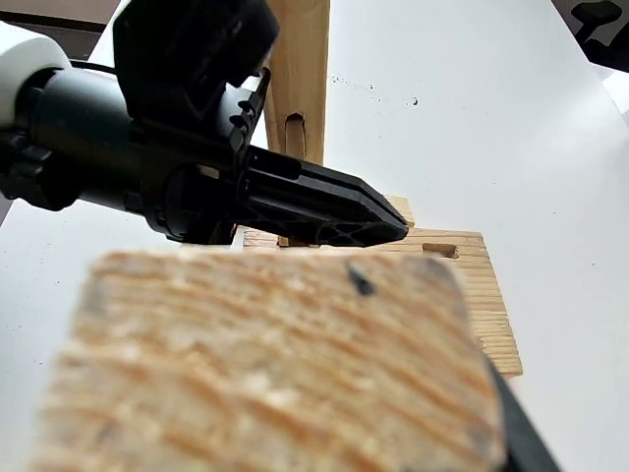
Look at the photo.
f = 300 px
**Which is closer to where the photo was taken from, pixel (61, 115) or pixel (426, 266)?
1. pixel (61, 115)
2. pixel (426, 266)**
2.

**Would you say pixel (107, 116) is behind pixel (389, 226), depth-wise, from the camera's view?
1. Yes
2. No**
2.

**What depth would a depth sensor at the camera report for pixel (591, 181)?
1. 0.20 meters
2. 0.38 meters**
2.

